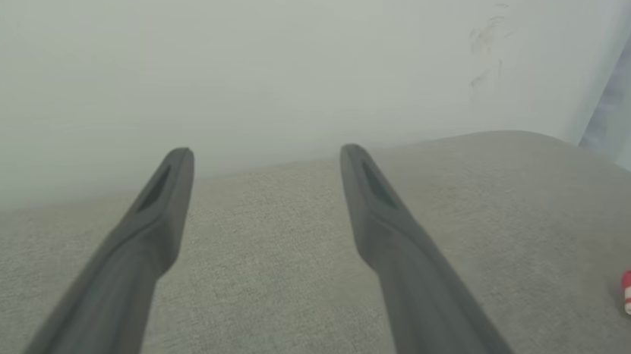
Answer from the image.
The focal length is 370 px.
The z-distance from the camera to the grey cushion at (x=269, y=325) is 24 cm.
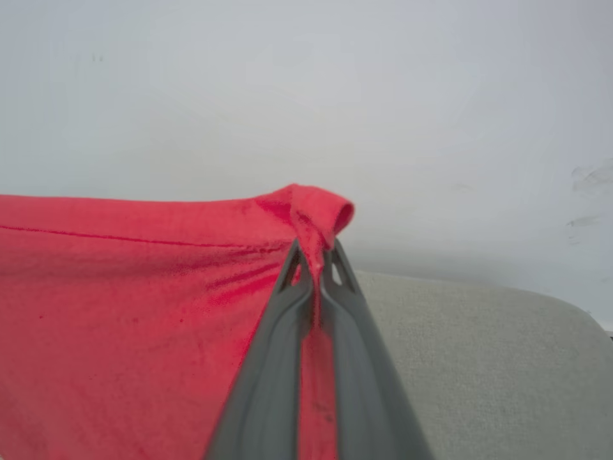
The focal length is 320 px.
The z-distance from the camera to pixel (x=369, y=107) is 43 cm.
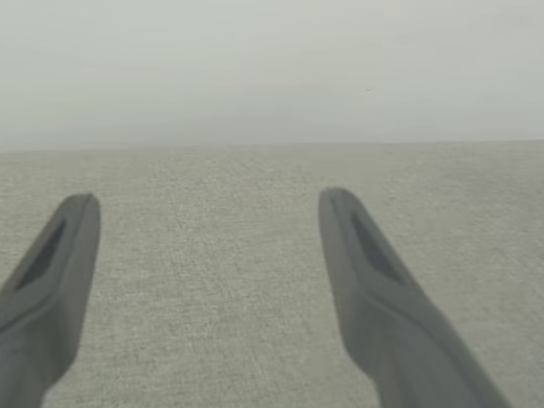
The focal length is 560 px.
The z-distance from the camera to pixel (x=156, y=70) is 56 cm.
